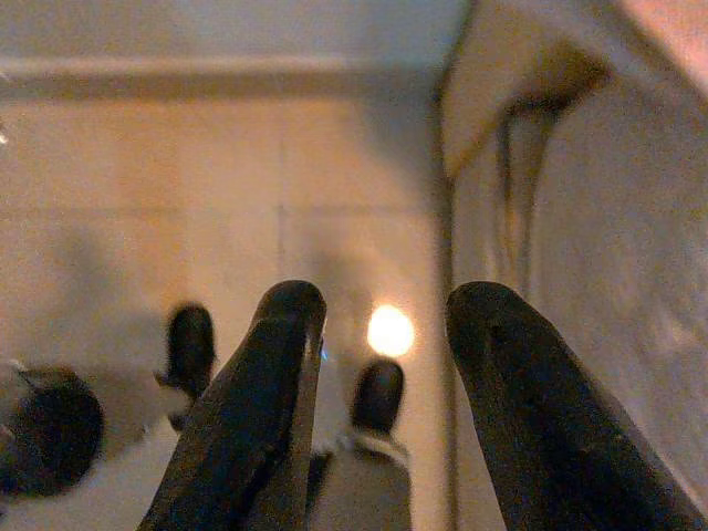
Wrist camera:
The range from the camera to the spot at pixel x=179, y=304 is 26.1 inches.
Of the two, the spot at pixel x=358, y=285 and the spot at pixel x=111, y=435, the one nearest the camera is the spot at pixel x=111, y=435.
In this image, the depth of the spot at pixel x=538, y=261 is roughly 14.0 inches.
